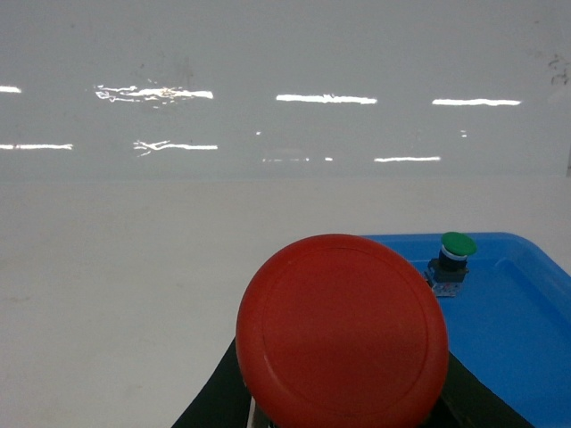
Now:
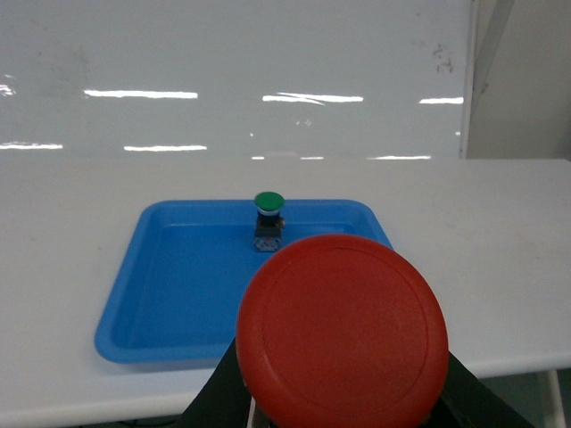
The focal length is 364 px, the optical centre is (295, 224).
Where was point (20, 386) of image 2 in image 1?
out of view
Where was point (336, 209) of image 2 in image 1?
[496, 244]
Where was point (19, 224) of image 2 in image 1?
[153, 264]
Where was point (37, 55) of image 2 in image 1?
[145, 70]
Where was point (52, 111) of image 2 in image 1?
[155, 129]
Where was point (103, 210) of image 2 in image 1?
[238, 246]
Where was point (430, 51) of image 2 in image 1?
[548, 61]
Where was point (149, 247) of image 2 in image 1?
hidden
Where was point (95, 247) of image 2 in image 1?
hidden
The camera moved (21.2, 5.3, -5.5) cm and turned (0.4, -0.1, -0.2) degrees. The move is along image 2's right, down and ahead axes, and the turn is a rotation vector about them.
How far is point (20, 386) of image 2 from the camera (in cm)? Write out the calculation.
In image 1: out of view, so can't triangulate
Depth ≈ 32.0 cm
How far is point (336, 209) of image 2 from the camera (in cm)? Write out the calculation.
In image 1: (496, 244)
Lens distortion: small
With the camera's turn undone = (496, 244) rotated by (-0.4, 0.1, 0.2) degrees = (497, 247)
Disparity in x = 497 - 336 = 161 px
Pixels from centre = 497 - 295 = 202 px
Depth = (focal length × move right - pixels from centre × move ahead) / disparity = (364 × 21.2 - 202 × (-5.5)) / 161 = (7716.8 - (-1111)) / 161 = 8827.8 / 161 = 54.8 cm
